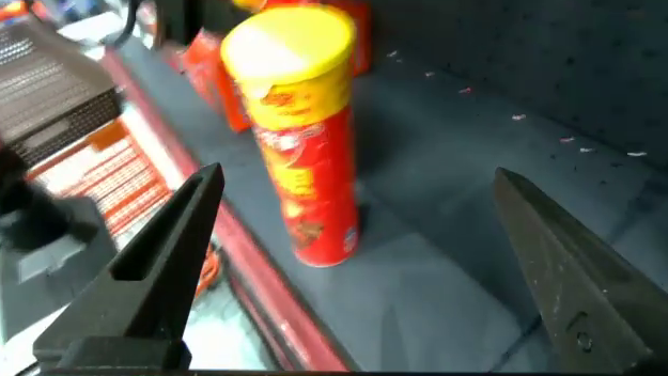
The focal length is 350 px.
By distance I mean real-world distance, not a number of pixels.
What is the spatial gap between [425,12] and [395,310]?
1.238ft

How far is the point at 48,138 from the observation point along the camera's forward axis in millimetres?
635

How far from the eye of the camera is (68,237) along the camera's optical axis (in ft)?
1.610

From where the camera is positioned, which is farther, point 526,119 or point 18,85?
point 18,85

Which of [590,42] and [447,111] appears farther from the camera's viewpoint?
[447,111]

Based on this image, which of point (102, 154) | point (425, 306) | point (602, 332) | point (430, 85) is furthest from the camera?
point (102, 154)

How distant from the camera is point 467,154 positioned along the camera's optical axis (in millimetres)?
399

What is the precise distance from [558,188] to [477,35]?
0.204m

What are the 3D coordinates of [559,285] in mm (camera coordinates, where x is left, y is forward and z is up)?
(-57, 86, -25)

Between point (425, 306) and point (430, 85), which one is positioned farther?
point (430, 85)

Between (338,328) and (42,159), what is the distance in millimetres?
674

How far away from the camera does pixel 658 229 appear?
31.2 centimetres

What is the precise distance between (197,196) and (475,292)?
0.265 meters

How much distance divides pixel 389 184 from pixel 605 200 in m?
0.213

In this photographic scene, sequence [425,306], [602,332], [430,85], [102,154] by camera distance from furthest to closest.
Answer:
[102,154] > [430,85] > [425,306] > [602,332]

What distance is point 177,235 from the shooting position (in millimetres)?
90

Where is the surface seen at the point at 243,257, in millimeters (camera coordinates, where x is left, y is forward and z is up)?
(93, 359, -73)

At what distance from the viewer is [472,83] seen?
462mm

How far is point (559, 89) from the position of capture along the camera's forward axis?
1.228 ft

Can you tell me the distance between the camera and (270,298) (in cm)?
33.4

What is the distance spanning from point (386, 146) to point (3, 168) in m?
0.461

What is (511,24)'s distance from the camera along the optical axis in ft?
1.231

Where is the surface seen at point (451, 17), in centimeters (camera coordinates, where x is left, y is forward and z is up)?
(-14.7, 42.7, 21.2)
